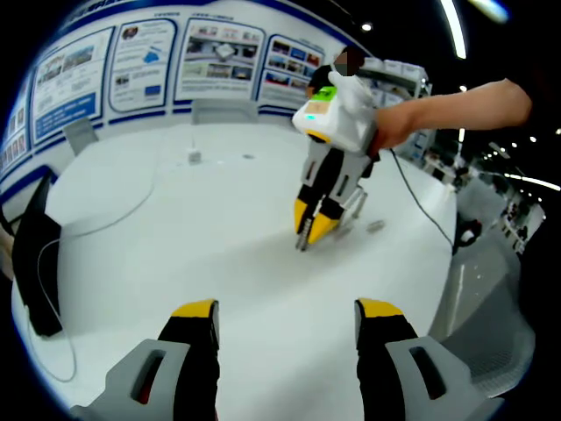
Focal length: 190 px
Less than 400 cm between the lens and the surface at <288, 69>?
Yes.
Roughly how far is the surface at <167, 212> from the surface at <342, 145> in the actual scene? (in cm) A rough figure will do. Reply in plain English.
I'd say 28 cm.
Which is farther away in this picture, the surface at <163, 105> or the surface at <272, 78>? Reply in plain English.
The surface at <272, 78> is more distant.
does the camera sit more than 15 cm from the surface at <167, 212>
Yes.
Given the surface at <337, 80> and the surface at <265, 66>, return the one closer to the camera. Reply in plain English.
It's the surface at <337, 80>.
